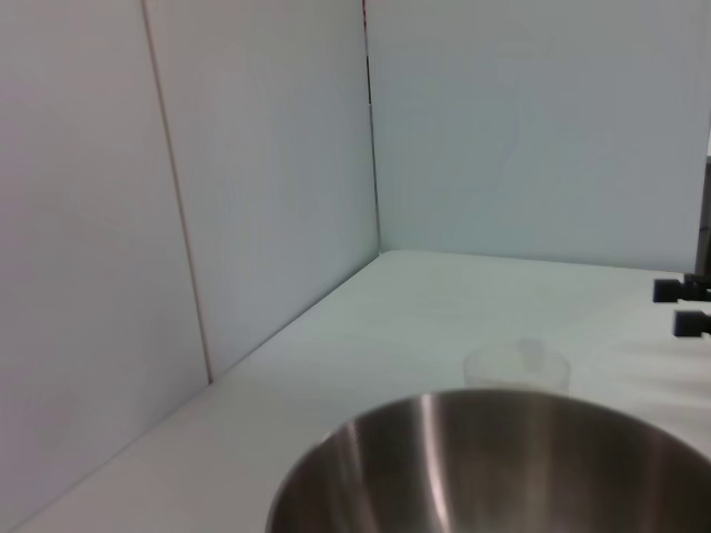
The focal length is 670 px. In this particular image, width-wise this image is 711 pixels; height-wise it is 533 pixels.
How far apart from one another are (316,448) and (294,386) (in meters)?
0.241

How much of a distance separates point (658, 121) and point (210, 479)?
1.972ft

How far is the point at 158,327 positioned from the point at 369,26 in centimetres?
49.1

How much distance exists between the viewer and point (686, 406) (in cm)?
53.6

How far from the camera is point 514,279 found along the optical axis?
81.5 centimetres

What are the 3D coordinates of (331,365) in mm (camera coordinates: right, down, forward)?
(-16, 92, 644)

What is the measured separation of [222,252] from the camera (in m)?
0.624

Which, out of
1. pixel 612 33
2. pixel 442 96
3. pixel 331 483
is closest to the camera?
pixel 331 483

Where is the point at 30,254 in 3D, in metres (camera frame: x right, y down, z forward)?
(-0.206, -0.009, 0.444)

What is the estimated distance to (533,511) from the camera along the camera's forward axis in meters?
0.407

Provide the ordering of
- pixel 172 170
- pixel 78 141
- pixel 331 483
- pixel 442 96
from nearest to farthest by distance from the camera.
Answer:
pixel 331 483, pixel 78 141, pixel 172 170, pixel 442 96

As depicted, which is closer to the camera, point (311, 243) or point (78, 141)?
point (78, 141)

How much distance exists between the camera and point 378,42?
85.1 centimetres

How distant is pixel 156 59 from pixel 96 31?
60mm

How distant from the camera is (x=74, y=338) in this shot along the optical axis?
0.483 meters

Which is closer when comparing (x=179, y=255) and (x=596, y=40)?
(x=179, y=255)

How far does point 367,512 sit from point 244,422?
197mm

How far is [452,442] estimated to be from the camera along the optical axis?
0.419 m

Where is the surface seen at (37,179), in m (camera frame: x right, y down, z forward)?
(-0.201, -0.058, 0.442)

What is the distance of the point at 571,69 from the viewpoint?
76.9cm

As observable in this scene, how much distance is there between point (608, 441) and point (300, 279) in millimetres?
431

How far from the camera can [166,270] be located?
558 mm

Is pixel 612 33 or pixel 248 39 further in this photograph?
pixel 612 33
